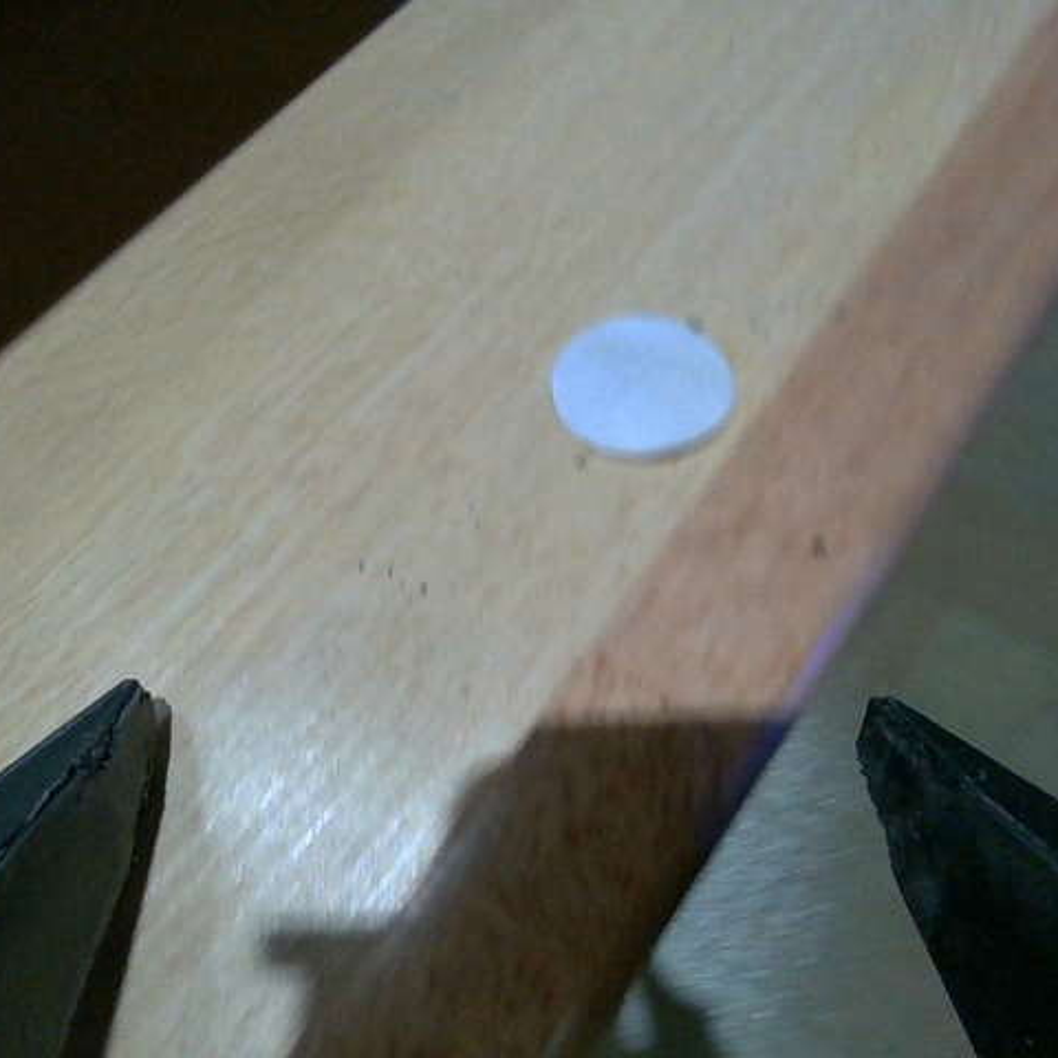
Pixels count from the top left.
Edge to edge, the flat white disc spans 25 millimetres.
